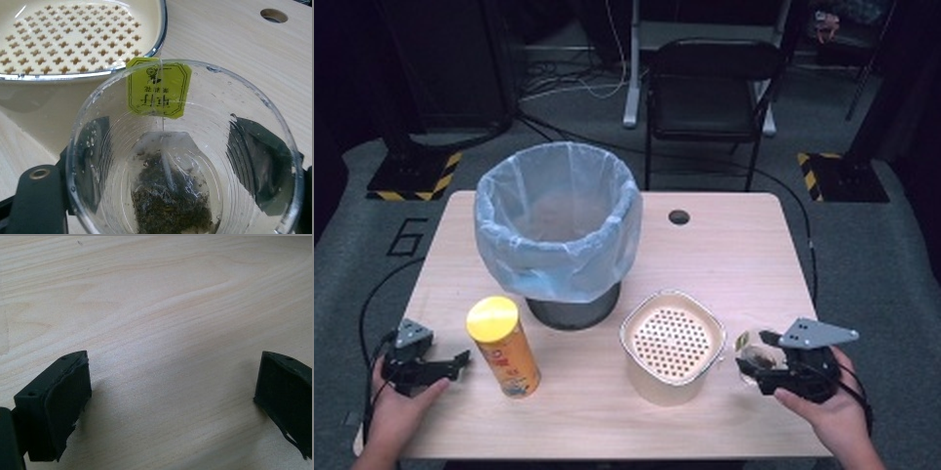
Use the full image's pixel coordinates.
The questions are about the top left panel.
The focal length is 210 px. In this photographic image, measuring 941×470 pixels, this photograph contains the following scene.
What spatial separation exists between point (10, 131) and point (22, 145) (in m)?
0.025

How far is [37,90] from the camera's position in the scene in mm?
111

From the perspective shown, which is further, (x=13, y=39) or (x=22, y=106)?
(x=13, y=39)

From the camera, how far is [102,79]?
9.0 cm

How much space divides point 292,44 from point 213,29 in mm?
127

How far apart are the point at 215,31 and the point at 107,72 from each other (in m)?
0.320

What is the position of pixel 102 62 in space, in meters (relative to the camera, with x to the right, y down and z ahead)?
(-0.038, -0.039, 0.151)

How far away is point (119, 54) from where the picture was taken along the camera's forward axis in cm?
16.1

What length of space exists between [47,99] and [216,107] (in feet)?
0.314

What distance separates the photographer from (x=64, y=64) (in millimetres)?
148

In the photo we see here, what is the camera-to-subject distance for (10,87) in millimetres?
109

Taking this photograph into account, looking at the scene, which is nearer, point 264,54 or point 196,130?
point 196,130

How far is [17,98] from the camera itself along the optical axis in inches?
4.68

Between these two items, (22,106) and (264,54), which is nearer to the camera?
(22,106)

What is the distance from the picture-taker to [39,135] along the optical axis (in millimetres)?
164

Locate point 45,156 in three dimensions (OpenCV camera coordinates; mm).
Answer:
(-116, 41, 217)

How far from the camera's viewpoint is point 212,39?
0.345m

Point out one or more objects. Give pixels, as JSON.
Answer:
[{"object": "yellow-green paper tag", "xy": [157, 91]}, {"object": "used tea bag", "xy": [171, 187]}, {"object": "clear plastic cup", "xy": [183, 161]}]
